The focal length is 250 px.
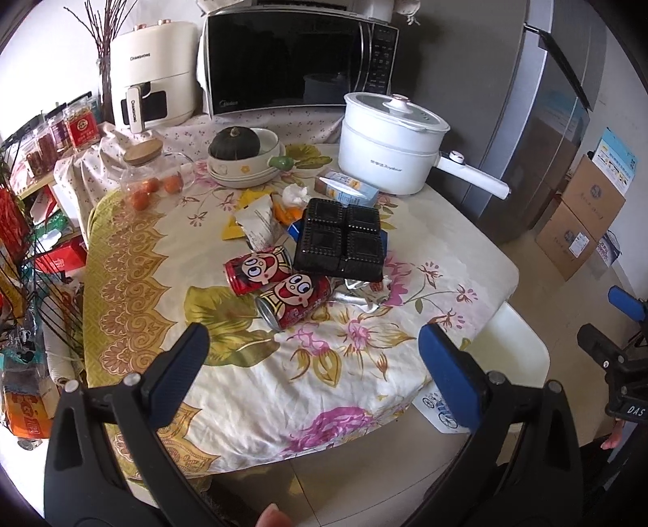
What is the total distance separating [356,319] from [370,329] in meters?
0.024

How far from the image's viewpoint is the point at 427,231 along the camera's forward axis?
0.445 meters

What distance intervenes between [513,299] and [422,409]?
0.590 meters

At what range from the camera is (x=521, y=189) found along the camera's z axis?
55.4 centimetres

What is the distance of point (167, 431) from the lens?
192 millimetres

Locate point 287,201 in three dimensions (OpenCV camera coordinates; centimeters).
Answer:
(-4.4, -9.2, 41.5)

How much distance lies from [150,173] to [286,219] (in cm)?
27.3

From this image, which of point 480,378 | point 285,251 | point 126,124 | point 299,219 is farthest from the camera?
point 126,124

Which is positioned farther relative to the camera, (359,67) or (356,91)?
(356,91)

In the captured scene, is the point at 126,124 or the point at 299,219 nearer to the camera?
the point at 299,219

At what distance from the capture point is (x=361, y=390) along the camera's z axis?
0.256 metres

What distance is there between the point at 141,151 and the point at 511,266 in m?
0.758

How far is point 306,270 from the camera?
299 mm

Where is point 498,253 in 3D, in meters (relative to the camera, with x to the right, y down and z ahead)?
(0.397, -0.004, 0.426)

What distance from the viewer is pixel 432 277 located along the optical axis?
0.370m

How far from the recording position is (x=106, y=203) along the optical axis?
416 mm

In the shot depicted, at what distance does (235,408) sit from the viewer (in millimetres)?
227

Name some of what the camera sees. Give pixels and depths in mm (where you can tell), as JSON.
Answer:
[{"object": "dark green squash", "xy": [239, 147], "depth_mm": 425}, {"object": "table", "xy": [134, 259], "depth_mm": 338}, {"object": "grey fridge", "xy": [546, 121]}]
